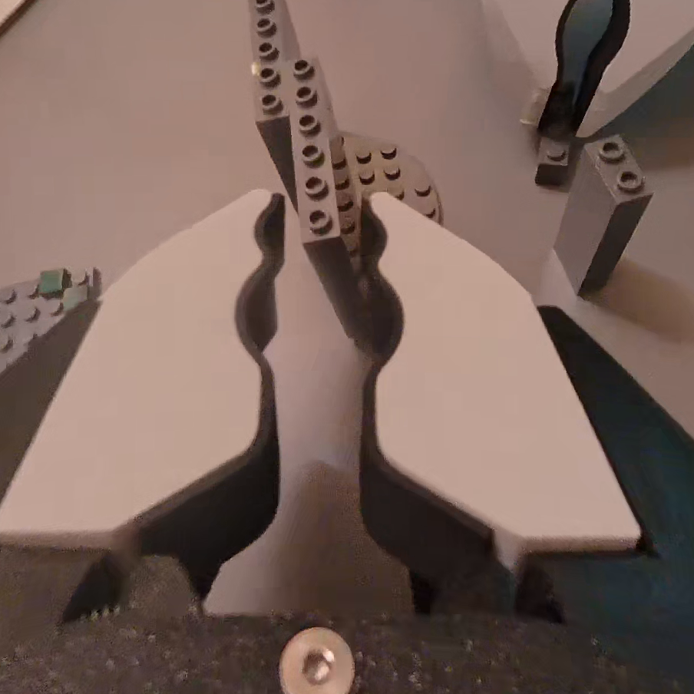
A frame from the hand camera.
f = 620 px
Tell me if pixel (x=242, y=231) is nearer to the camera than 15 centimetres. yes
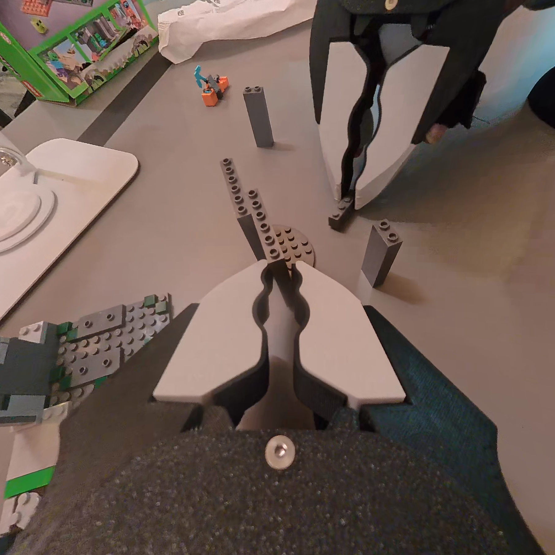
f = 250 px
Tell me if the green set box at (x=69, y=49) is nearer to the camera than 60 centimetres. yes
